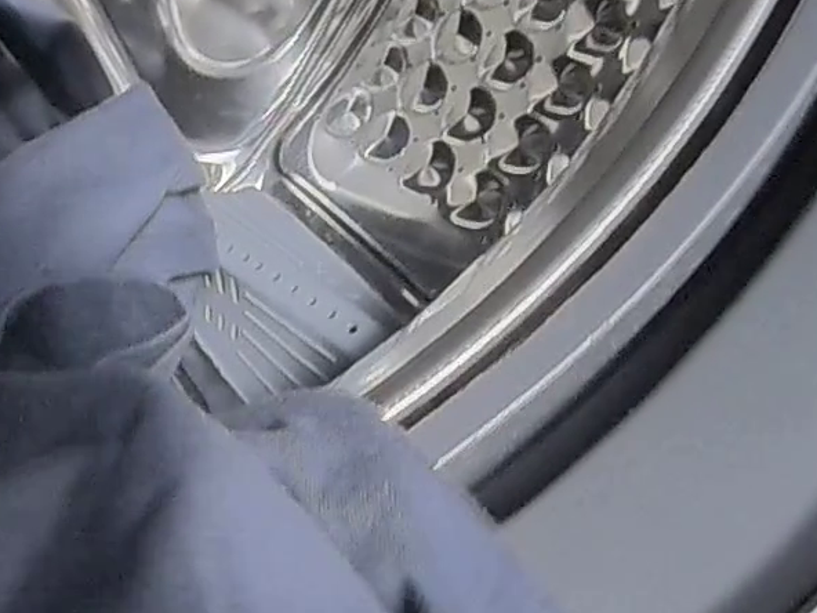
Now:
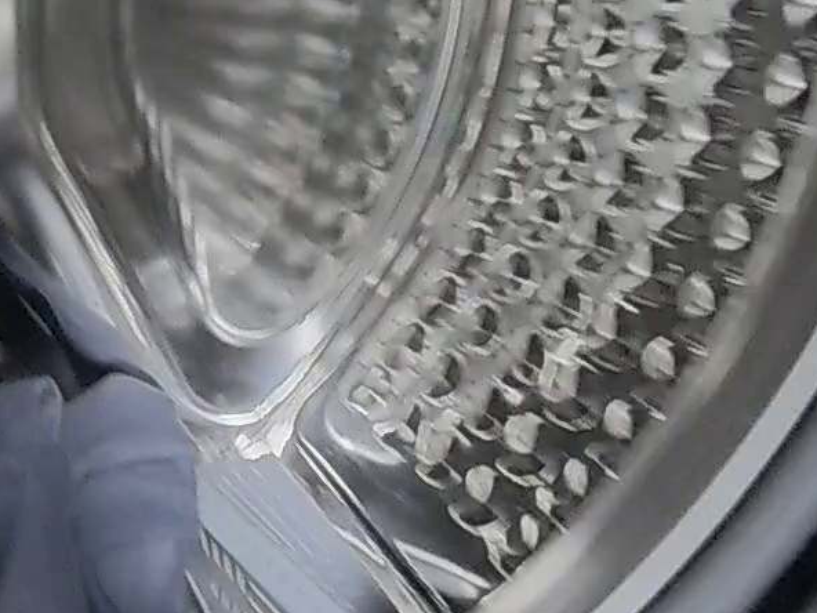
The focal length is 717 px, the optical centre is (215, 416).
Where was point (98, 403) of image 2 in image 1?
[70, 127]
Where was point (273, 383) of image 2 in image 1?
[253, 114]
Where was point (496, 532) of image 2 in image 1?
[484, 224]
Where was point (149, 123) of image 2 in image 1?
out of view
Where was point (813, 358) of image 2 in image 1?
out of view
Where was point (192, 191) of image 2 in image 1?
out of view
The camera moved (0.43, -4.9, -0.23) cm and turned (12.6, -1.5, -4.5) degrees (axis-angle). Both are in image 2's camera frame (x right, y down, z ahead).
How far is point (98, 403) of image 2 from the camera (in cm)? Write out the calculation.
Match in image 1: (70, 127)
Lens distortion: too large to triangulate
Estimated depth ≈ 27.9 cm
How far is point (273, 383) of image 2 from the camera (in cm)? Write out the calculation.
Match in image 1: (253, 114)
Lens distortion: too large to triangulate
Estimated depth ≈ 35.2 cm
